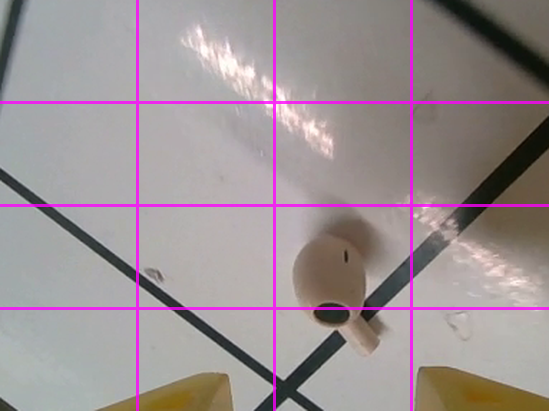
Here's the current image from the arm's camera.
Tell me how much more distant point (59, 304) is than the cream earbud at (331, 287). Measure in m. 0.061 meters
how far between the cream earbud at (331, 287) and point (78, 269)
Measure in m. 0.081 meters
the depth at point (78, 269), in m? 0.158 meters
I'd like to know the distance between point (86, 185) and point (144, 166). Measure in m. 0.019 meters
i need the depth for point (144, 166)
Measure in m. 0.130 meters
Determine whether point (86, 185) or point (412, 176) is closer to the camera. point (412, 176)
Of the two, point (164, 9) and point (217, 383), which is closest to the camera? point (217, 383)
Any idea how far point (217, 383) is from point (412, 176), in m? 0.051 meters
